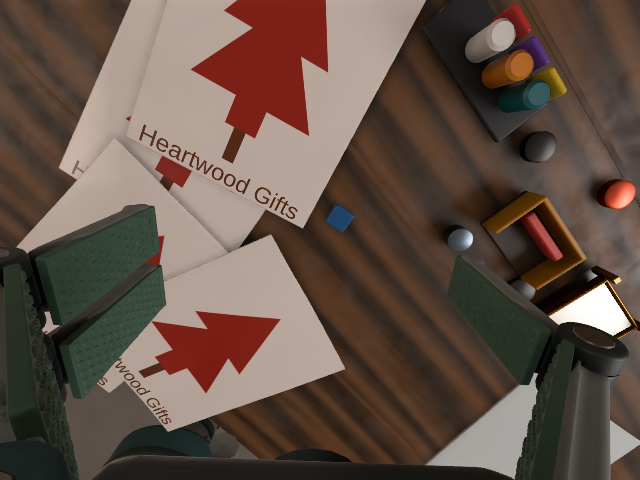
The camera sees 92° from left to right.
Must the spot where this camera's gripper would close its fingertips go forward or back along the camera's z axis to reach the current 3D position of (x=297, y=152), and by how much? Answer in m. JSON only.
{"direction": "forward", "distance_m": 0.162}

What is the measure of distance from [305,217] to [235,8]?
0.710 feet

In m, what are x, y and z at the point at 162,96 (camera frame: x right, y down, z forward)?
(-0.165, -0.151, 0.324)

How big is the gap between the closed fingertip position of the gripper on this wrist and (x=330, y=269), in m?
0.213

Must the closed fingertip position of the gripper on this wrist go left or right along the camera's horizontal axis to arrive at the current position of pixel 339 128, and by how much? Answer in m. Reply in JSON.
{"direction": "right", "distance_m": 0.027}

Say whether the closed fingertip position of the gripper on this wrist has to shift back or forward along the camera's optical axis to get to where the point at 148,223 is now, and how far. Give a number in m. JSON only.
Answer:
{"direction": "back", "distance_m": 0.019}

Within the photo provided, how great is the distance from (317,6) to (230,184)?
0.197 metres

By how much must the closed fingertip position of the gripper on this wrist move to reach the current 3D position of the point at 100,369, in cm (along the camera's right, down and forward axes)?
(-8.5, 3.8, -4.7)

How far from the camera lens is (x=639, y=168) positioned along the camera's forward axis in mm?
337

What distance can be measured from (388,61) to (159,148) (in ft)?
0.851

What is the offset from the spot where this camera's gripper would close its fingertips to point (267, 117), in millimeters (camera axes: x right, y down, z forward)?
(-49, -145, 152)

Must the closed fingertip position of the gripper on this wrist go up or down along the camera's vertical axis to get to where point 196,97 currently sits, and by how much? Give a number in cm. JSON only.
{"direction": "up", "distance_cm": 16.5}

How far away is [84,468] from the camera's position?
1.598 m

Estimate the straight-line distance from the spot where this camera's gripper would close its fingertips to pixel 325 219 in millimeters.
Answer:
196

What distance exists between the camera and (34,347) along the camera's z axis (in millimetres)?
64

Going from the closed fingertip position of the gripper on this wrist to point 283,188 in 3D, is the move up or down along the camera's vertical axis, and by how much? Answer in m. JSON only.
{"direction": "up", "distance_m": 0.074}

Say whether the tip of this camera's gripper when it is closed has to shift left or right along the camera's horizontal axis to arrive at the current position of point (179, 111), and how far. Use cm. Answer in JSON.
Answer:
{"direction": "left", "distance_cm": 14.3}

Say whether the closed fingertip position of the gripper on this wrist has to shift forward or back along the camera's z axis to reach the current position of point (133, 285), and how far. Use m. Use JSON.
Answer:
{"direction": "back", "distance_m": 0.025}

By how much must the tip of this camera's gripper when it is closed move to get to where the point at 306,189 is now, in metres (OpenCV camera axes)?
(-0.009, -0.073, 0.175)

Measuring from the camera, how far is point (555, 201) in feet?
1.152
